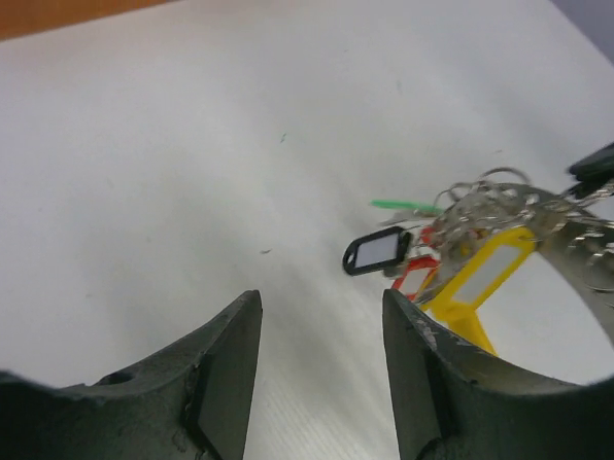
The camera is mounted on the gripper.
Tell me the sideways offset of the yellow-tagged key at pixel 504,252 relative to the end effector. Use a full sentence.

The lateral shift required before the jaws line up with the yellow-tagged key at pixel 504,252 is 6.8 cm right.

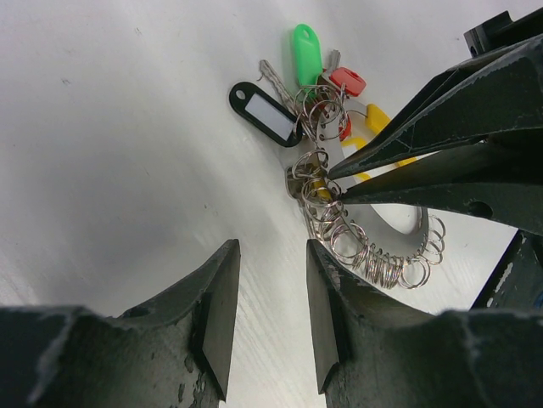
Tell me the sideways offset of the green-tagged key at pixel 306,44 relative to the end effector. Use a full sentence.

The lateral shift required before the jaws line up with the green-tagged key at pixel 306,44 is 2.2 cm right.

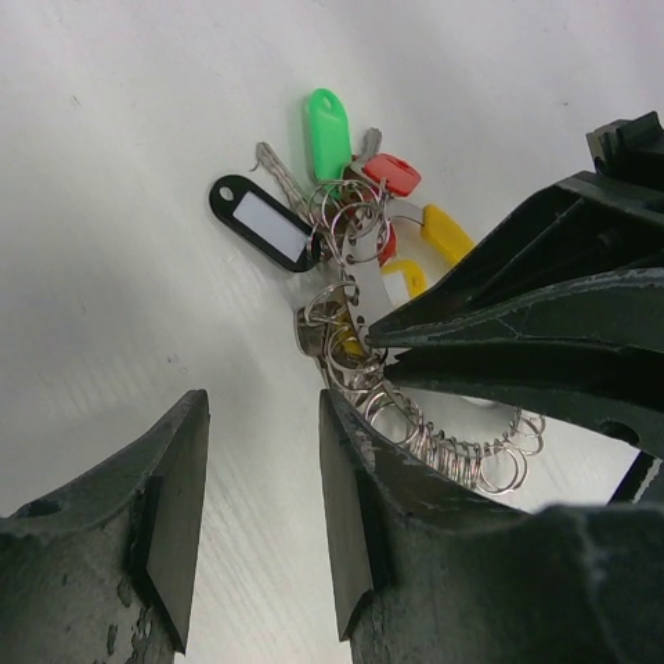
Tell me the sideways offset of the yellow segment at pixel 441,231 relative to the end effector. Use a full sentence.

The lateral shift required before the jaws line up with the yellow segment at pixel 441,231 is 7.9 cm right.

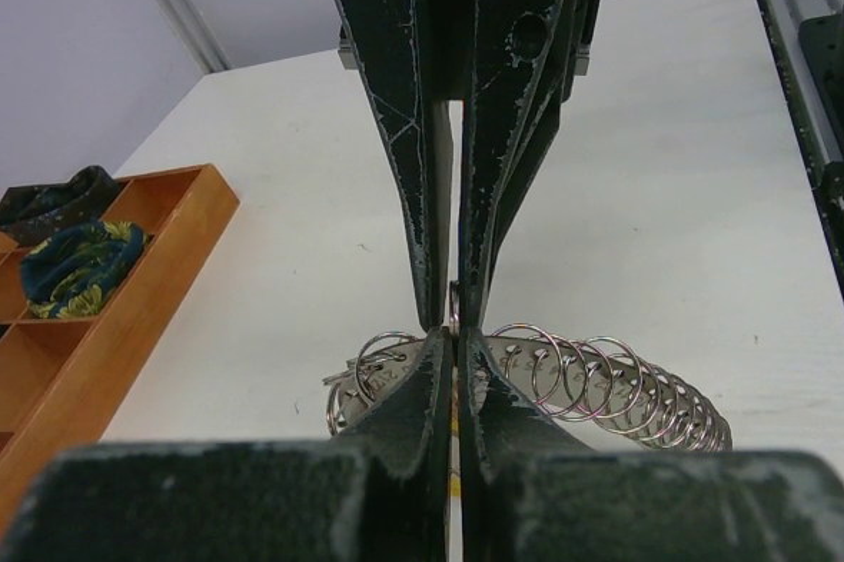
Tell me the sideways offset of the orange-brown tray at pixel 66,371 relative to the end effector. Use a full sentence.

The lateral shift required before the jaws line up with the orange-brown tray at pixel 66,371 is 25.2 cm left.

